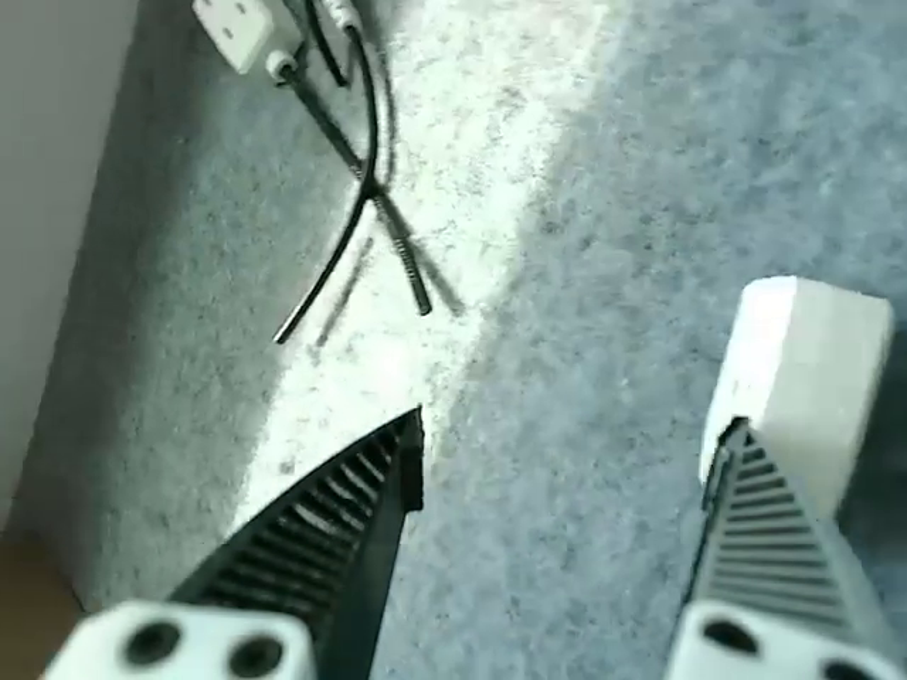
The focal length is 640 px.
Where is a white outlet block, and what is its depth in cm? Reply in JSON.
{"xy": [250, 31], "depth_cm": 25.2}
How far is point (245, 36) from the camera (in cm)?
25.3
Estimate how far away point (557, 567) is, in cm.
17.7
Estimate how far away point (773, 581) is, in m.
0.083
